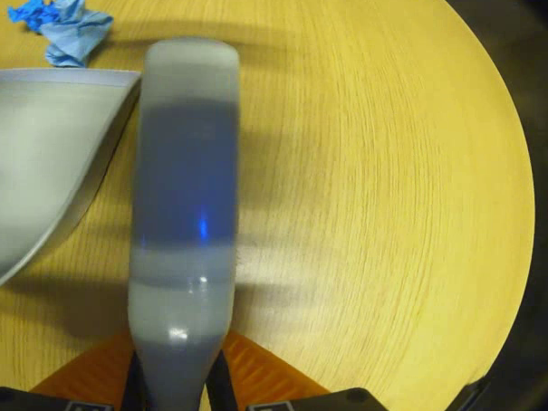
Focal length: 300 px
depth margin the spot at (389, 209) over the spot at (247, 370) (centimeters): 9.0
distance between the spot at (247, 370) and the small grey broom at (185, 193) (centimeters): 7.6
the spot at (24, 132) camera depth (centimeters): 13.6
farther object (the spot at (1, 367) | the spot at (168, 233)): spot at (1, 367)
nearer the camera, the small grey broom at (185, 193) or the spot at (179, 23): small grey broom at (185, 193)
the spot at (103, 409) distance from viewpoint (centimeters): 5.2
